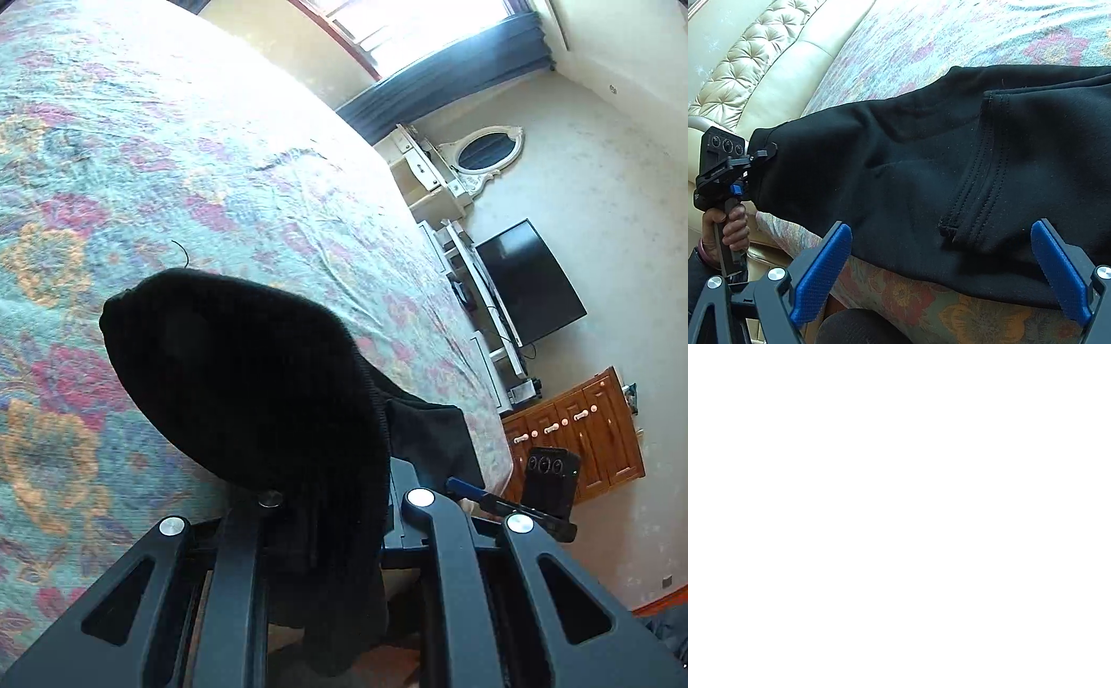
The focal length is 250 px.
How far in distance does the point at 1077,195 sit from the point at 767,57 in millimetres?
1367

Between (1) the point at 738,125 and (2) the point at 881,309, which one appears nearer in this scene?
(2) the point at 881,309

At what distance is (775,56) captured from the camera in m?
1.060

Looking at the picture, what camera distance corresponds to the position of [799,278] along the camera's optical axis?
77mm

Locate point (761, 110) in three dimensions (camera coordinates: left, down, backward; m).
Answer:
(0.665, -0.270, -1.003)

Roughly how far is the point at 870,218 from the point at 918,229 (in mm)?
71

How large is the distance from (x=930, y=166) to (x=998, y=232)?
11.5 cm

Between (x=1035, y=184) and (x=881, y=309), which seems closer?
(x=1035, y=184)

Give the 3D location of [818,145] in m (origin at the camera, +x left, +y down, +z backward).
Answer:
(0.100, -0.031, -0.288)

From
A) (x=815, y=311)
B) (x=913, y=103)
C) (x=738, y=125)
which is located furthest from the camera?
(x=738, y=125)

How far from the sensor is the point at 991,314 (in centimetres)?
14.9

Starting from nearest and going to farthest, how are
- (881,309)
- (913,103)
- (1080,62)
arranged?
(1080,62)
(881,309)
(913,103)

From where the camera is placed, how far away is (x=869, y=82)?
0.589m

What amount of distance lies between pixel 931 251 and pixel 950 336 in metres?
0.078

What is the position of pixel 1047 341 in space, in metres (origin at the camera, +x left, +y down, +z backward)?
(-0.089, 0.115, -0.109)

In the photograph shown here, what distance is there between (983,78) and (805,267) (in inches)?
9.34

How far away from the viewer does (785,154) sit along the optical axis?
28.0cm

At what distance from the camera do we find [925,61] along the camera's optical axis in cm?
40.7

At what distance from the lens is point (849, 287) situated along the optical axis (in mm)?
318

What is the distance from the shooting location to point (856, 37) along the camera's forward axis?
42.02 inches

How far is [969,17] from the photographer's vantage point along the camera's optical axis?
0.365 metres

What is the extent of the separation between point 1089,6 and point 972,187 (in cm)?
26.6

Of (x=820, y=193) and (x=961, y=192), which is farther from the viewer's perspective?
(x=820, y=193)
